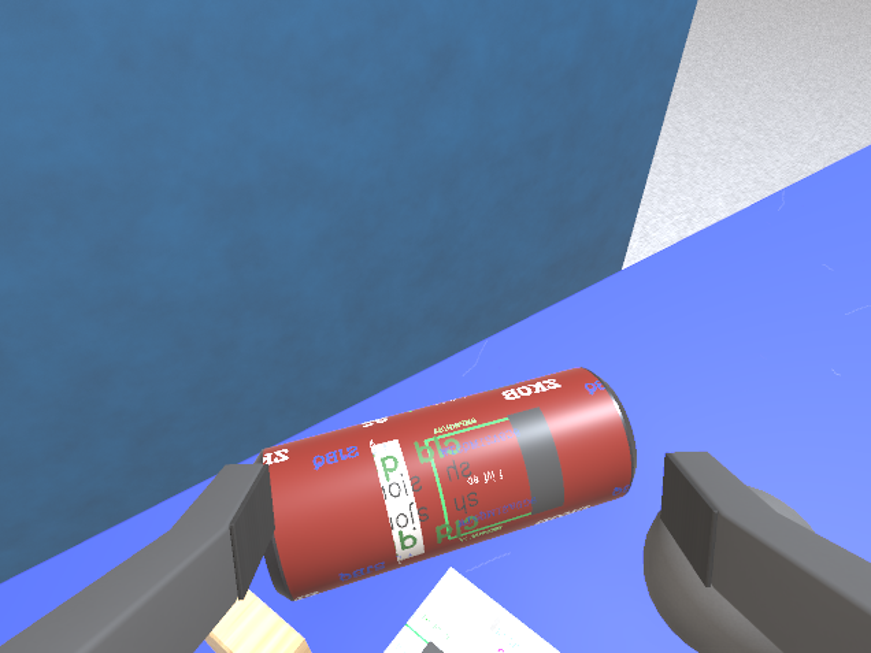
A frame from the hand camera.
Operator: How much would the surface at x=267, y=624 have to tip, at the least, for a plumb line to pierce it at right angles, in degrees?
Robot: 0
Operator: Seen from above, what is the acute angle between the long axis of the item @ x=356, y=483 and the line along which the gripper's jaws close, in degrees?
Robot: 17
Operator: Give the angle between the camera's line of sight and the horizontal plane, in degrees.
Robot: 46
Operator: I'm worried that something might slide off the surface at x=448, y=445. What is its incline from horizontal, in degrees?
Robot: 9
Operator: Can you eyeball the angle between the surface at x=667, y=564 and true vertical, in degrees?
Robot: 24
